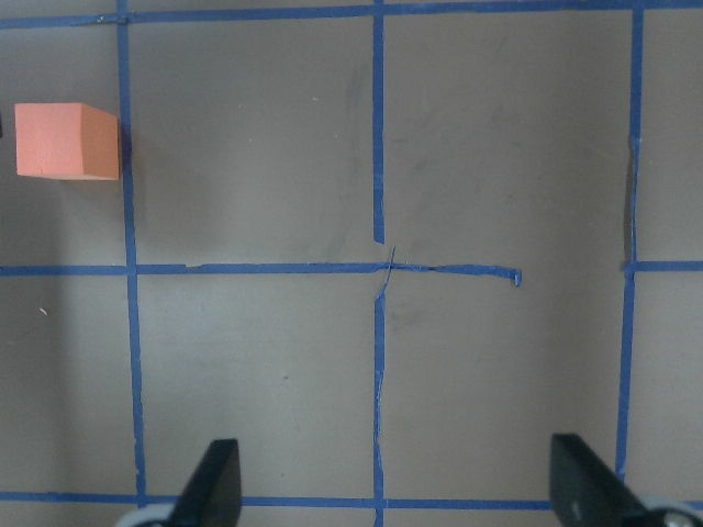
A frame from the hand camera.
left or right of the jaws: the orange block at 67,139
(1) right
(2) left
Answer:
(2) left
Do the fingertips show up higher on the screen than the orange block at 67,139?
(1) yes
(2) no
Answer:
(2) no
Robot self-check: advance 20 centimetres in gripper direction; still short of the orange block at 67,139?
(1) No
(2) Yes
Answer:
(2) Yes
